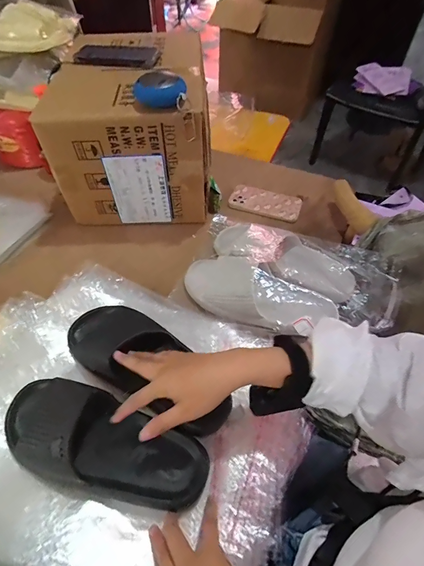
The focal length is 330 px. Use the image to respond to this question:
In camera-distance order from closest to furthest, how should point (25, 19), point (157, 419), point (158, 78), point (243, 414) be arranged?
point (157, 419), point (243, 414), point (158, 78), point (25, 19)

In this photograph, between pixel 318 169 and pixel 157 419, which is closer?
pixel 157 419

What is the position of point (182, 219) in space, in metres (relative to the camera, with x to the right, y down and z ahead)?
(-0.061, -0.131, 0.683)

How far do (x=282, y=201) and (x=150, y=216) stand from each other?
0.975 ft

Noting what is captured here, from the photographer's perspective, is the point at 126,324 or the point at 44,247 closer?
the point at 126,324

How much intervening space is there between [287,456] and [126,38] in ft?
2.794

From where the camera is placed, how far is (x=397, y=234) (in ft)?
1.906

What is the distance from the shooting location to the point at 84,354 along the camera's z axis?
0.492 metres

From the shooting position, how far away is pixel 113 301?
55.1cm

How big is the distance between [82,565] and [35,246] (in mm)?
555

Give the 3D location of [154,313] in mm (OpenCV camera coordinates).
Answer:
(-94, 49, 540)

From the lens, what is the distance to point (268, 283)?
1.718ft

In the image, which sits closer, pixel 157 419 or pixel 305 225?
pixel 157 419

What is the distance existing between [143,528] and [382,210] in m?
0.861

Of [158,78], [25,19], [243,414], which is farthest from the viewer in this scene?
[25,19]

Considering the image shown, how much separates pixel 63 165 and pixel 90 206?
9.4cm

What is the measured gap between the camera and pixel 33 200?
0.745m

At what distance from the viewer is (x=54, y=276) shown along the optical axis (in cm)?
66.0

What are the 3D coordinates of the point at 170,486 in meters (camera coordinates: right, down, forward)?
(-0.049, 0.239, 0.385)

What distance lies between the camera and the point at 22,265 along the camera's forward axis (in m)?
0.658

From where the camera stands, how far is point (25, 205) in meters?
0.711

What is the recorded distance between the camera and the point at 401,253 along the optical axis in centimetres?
58.5

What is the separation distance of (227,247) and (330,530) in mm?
455
